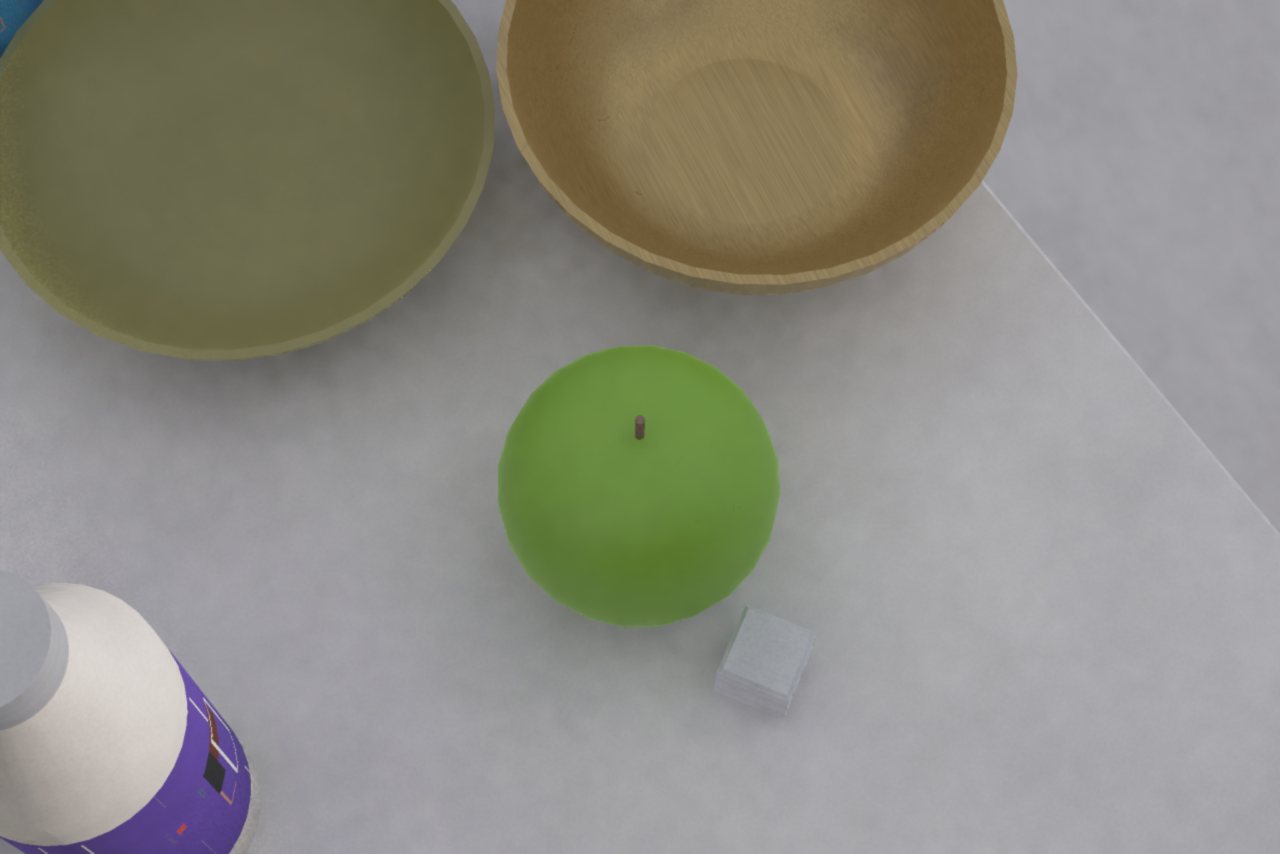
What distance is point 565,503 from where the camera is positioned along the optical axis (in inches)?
18.79

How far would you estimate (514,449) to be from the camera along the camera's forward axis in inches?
19.41

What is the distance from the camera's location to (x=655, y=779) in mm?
514

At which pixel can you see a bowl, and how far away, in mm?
(758, 127), 592 mm

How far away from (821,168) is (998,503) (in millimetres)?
121

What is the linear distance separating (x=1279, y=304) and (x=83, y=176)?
0.540 m

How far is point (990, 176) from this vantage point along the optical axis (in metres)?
1.033

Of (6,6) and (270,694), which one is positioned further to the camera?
(6,6)

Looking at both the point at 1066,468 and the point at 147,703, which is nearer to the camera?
the point at 147,703

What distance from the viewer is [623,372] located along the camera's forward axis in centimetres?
48.9

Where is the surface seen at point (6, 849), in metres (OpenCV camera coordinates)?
(-0.171, 0.114, 0.505)

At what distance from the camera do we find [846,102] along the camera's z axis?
1.953 feet

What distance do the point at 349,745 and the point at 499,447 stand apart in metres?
0.097

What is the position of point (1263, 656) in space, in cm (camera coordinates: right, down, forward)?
(17.7, 6.5, 52.9)

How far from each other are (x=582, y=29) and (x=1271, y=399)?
1.526 ft

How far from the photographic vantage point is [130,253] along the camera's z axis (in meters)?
0.570

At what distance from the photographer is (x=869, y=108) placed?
23.37 inches
